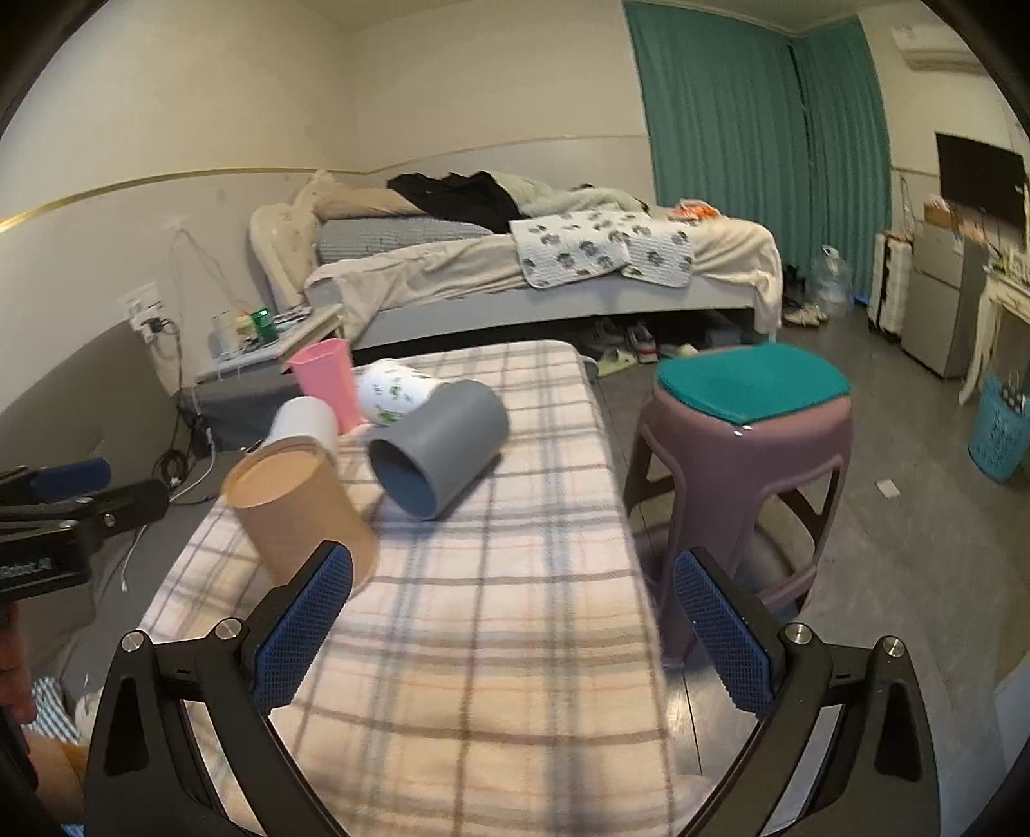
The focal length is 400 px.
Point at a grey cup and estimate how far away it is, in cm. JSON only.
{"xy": [427, 457], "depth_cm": 25.4}
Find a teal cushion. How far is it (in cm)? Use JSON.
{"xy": [763, 382], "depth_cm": 46.9}
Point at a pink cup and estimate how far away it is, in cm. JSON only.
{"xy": [323, 370], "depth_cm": 37.5}
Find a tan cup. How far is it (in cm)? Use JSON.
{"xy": [288, 498], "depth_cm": 18.9}
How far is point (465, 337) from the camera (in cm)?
167.5
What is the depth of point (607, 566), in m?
0.227
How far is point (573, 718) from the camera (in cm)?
15.1
